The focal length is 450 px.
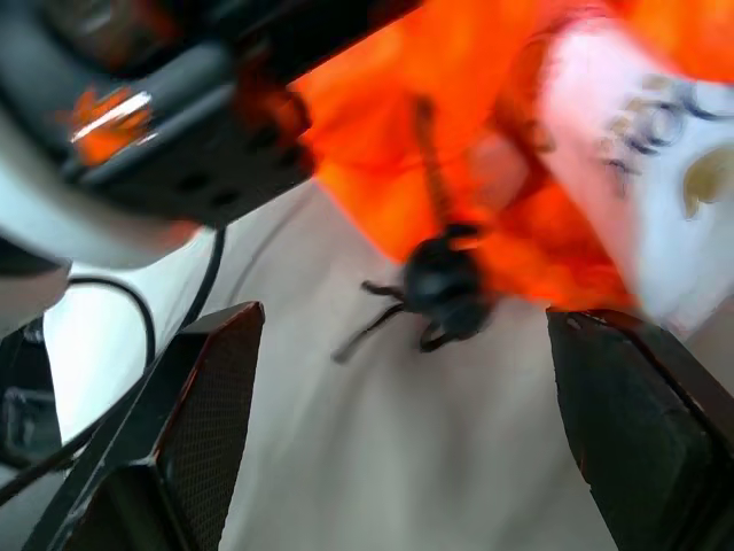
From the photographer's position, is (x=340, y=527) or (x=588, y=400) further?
(x=340, y=527)

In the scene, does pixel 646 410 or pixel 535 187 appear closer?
pixel 646 410

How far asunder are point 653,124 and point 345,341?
105 mm

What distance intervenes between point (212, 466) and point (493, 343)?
0.07 m

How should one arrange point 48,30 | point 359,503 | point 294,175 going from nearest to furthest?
point 48,30, point 294,175, point 359,503

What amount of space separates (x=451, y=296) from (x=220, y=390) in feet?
0.17

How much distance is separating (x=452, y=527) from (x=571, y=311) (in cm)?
5.7

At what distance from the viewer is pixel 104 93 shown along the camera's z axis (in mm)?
62

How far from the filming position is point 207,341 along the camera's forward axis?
0.236 feet

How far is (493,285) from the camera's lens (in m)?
0.11

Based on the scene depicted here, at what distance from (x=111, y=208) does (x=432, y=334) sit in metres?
0.09

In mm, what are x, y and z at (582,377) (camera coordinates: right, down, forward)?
(39, 18, 80)

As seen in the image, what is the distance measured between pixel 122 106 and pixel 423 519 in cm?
10.7

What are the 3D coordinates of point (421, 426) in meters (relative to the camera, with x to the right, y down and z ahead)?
(0.016, 0.040, 0.120)

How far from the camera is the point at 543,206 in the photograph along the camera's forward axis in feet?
0.35

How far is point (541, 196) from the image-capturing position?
4.25 inches

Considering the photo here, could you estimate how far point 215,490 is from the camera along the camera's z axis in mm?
70

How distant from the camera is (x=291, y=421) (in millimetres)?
154

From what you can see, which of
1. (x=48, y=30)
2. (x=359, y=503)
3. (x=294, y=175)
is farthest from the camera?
(x=359, y=503)

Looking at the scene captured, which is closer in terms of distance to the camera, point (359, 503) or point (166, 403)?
point (166, 403)

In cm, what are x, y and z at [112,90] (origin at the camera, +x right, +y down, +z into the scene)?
(-3.5, -2.6, 6.2)

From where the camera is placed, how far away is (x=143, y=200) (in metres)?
0.07

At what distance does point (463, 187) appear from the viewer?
110 mm
